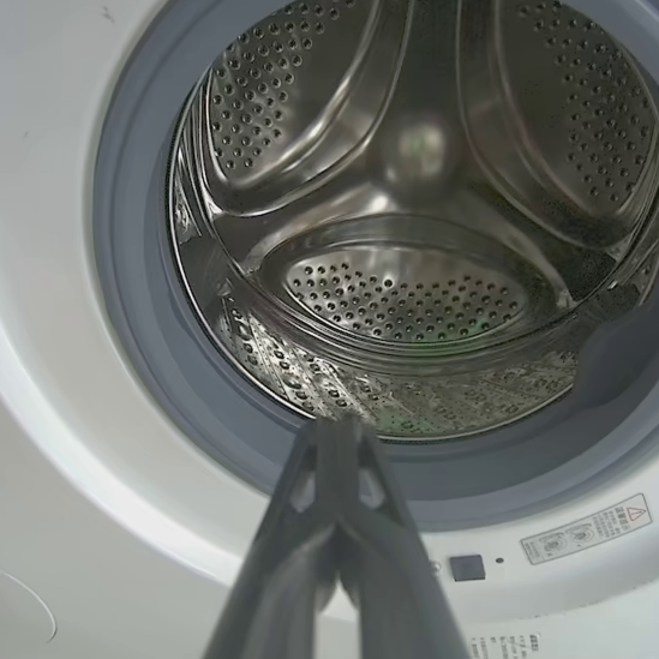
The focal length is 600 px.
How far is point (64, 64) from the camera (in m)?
0.27
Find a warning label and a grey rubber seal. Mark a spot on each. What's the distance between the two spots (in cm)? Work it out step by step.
Warning label: at (621, 519), depth ≈ 37.0 cm
Grey rubber seal: at (503, 473), depth ≈ 38.5 cm
Difference across the image ≈ 7.5 cm
Depth difference = 38.5 − 37.0 = 1.5 cm
Total distance = √(difference across the image² + depth difference²) = √(7.5² + 1.5²) = 7.6 cm
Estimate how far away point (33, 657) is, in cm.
54.2
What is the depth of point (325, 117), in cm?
61.3
